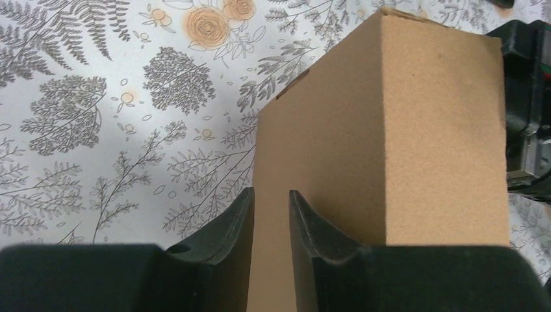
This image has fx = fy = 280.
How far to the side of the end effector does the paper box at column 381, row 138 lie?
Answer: From here, 40 mm to the right.
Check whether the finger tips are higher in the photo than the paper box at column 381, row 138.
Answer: No.
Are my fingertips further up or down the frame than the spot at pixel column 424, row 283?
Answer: In the frame, the fingertips appear further up.
